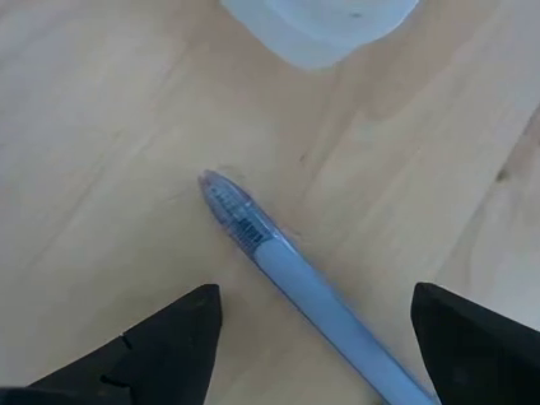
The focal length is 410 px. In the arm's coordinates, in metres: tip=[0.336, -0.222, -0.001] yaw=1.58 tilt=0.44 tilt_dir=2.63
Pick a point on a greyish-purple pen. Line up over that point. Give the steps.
Greyish-purple pen: pixel (296, 273)
Going straight down, the gripper lands at: (311, 305)
Offset right in the picture ≈ -0.006 m
Offset up in the picture ≈ 0.009 m
Picture right, in the arm's axes = (cos(yaw), sin(yaw)) = (cos(1.58), sin(1.58)) = (-0.009, 1.000)
Picture up, in the arm's axes = (-sin(yaw), cos(yaw)) = (-1.000, -0.009)
Move = offset right × picture right + offset up × picture up = -0.006 × (-0.009, 1.000) + 0.009 × (-1.000, -0.009) = (-0.009, -0.006) m
New position = tip + move = (0.336, -0.222) + (-0.009, -0.006) = (0.327, -0.228) m
Length of the move = √((-0.009)² + (-0.006)²) = 0.011 m
Lined up already (within 0.02 m)? 0.011 < 0.02, so yes
